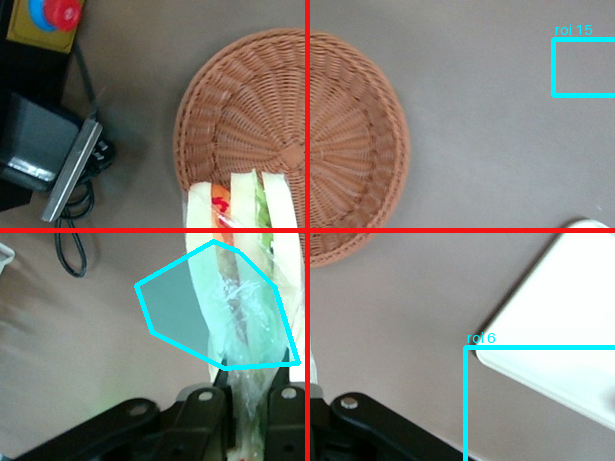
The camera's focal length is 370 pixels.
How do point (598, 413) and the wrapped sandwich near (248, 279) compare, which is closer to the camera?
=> wrapped sandwich near (248, 279)
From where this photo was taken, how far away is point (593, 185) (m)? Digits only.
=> 0.502
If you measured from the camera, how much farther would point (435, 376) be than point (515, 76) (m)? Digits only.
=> 0.150
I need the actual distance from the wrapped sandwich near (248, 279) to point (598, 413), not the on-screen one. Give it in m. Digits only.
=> 0.746
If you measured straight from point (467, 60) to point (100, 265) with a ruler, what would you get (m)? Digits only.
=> 0.613
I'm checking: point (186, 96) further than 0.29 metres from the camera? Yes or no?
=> yes
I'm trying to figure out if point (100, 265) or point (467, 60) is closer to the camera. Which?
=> point (467, 60)
